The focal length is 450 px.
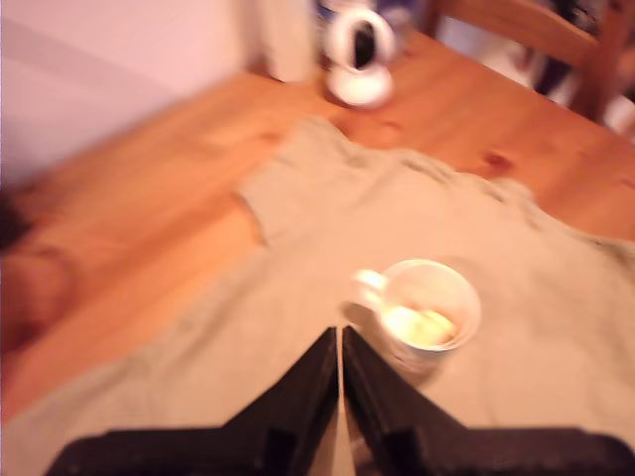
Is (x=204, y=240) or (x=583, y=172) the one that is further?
(x=583, y=172)

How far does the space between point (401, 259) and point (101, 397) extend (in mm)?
325

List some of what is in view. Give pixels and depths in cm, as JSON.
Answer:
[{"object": "pale patterned coffee cup", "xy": [426, 311], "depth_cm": 42.2}]

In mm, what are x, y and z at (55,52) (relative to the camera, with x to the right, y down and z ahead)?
(-309, -221, 522)

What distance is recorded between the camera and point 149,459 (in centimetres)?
5.6

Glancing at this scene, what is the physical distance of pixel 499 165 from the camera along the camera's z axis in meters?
0.571

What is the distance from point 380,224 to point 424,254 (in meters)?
0.062

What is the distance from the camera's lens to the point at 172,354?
0.434 meters

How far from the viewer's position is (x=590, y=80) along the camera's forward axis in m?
0.663

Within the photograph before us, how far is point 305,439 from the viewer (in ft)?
0.239

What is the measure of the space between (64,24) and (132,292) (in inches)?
12.43

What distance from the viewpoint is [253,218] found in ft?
1.750

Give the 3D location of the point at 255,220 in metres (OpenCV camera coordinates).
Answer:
(-0.077, -0.025, 0.530)

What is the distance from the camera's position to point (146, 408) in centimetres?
41.1

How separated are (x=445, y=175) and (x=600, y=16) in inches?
12.65

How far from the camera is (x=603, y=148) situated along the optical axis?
1.906 ft

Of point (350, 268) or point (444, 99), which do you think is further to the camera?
point (444, 99)

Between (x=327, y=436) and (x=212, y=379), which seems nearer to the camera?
(x=327, y=436)
